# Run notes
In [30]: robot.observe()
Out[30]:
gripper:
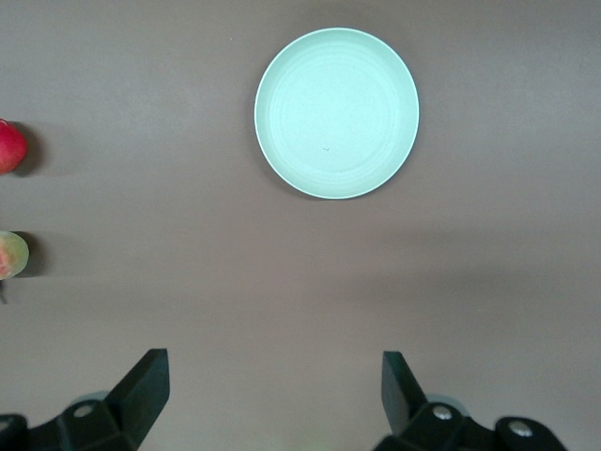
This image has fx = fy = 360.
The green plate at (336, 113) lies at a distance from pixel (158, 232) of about 317 mm.
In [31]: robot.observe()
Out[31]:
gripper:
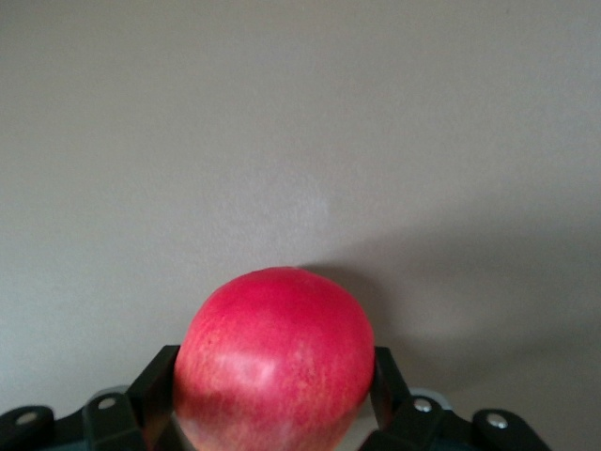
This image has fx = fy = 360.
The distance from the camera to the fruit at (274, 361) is 115 mm.
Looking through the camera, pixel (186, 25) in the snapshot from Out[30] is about 495 mm away.
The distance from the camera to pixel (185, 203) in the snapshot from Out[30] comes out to 540 mm.
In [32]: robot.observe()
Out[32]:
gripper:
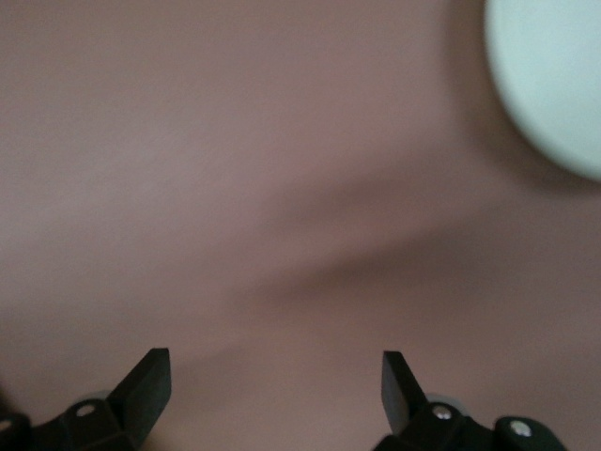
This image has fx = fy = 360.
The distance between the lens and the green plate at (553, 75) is 249 mm.
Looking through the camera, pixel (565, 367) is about 282 mm away.
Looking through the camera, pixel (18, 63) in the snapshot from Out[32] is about 254 mm away.
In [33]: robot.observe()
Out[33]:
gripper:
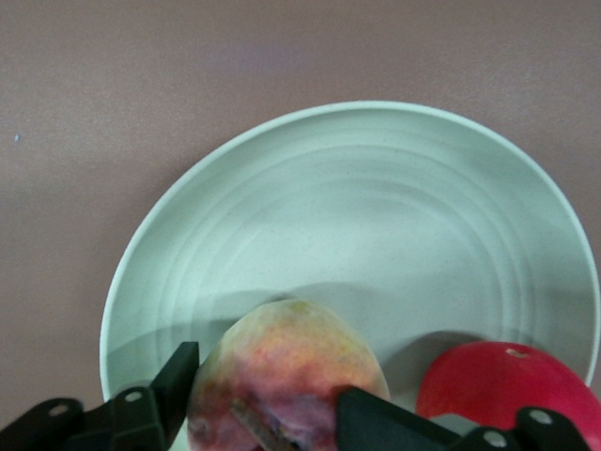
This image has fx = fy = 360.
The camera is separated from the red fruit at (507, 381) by 149 mm.
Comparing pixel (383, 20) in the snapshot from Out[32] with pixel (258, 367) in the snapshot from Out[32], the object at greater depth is pixel (258, 367) in the snapshot from Out[32].
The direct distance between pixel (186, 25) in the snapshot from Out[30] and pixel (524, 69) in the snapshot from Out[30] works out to 474 mm.
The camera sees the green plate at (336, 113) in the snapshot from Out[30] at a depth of 515 mm.
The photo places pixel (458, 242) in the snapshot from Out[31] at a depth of 163 mm.
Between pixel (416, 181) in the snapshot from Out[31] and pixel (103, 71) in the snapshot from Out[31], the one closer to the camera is pixel (416, 181) in the snapshot from Out[31].
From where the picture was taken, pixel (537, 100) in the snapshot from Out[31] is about 157 mm away.
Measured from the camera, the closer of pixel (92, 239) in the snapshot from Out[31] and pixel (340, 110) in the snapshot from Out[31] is pixel (340, 110) in the snapshot from Out[31].
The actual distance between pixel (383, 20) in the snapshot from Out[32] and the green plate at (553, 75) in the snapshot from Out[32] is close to 124 mm.
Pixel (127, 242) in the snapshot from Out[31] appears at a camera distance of 206 mm.
